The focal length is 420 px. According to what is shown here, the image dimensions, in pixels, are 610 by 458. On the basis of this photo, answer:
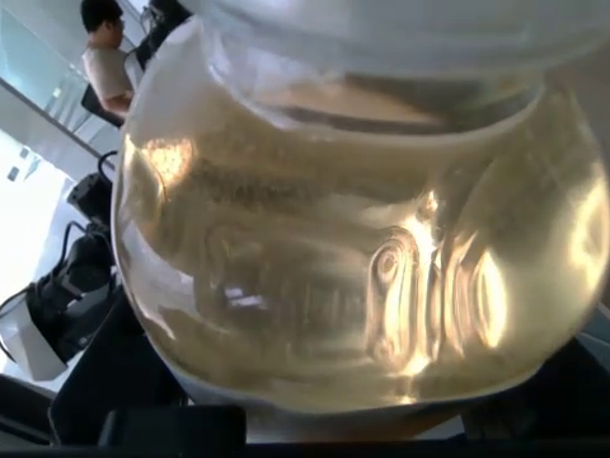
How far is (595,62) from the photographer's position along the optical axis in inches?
26.55

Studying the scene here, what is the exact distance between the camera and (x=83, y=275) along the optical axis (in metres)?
0.524

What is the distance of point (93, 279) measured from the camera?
530mm

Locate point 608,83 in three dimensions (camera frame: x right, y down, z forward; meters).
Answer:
(0.445, -0.215, 0.642)

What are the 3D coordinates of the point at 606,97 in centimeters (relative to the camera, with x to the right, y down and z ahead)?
(43.6, -19.1, 63.1)

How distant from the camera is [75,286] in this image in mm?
526

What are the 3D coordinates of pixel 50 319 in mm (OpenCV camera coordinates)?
(-347, 124, 534)

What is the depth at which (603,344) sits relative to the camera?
3.226 ft

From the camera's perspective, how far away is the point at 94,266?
0.527 m

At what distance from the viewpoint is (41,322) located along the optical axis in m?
0.530

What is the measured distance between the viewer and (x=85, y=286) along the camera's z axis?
53.0 centimetres

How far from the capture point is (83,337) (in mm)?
554
